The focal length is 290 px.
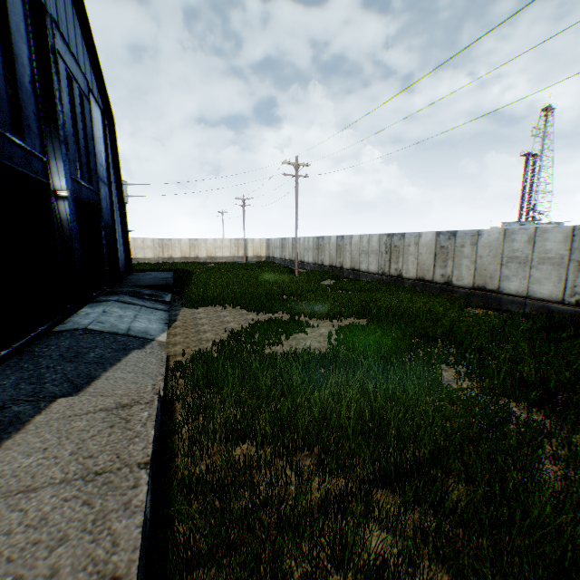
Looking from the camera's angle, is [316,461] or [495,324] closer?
[316,461]

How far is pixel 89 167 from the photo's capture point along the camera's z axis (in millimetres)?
14180

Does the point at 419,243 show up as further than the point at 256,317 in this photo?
Yes

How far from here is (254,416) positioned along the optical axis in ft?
15.7

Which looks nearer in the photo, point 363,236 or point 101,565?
point 101,565

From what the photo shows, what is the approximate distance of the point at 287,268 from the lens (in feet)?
103

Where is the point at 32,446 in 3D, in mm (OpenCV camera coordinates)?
(-3221, 1953, 3623)

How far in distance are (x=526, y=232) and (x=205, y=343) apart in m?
13.5

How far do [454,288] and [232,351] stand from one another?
1270 centimetres

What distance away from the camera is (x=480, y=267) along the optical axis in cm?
1398

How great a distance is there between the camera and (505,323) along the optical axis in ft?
34.0

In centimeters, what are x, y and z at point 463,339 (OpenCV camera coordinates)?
(530, 151, 885)

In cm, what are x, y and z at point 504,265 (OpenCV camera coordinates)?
(958, -111, 1296)

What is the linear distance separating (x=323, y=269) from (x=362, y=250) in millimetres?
6597

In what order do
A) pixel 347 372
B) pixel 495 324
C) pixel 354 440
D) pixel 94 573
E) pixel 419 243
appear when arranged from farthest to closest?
pixel 419 243 → pixel 495 324 → pixel 347 372 → pixel 354 440 → pixel 94 573

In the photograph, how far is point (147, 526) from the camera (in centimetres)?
286

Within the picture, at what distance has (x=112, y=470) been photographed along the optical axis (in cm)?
324

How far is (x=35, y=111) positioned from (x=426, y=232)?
17.7 m

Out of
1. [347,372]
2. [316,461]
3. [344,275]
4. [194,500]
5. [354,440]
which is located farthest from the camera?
[344,275]

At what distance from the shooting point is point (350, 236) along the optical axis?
2430cm

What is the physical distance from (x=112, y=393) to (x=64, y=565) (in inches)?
114

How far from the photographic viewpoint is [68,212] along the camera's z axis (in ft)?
69.2

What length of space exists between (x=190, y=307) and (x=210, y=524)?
11686 millimetres
